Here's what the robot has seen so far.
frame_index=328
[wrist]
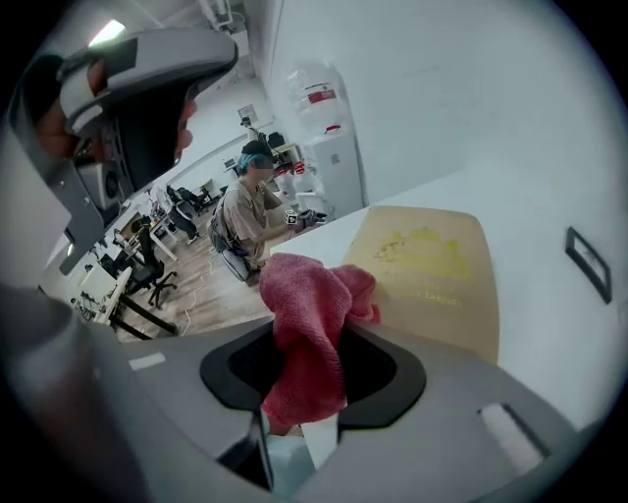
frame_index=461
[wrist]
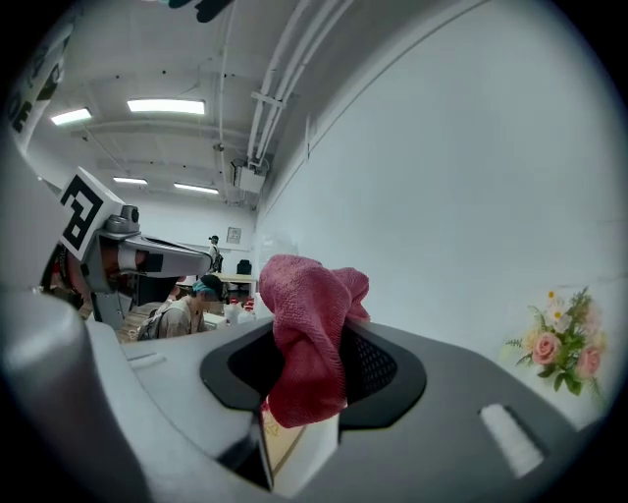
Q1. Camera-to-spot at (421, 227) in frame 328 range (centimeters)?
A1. 15.6

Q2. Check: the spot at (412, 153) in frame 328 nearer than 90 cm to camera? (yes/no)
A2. Yes

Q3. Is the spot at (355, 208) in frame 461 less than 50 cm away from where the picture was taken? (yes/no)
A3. No

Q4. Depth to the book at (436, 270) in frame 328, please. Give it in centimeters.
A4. 11.7

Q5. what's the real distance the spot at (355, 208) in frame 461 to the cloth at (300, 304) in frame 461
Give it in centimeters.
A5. 62.2

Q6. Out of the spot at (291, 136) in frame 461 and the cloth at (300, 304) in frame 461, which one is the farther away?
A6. spot at (291, 136) in frame 461

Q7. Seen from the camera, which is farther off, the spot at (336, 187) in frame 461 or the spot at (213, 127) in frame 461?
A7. spot at (213, 127) in frame 461

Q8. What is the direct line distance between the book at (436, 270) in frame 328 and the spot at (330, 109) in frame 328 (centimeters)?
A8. 98.5

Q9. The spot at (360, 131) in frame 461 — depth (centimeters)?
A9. 63.7

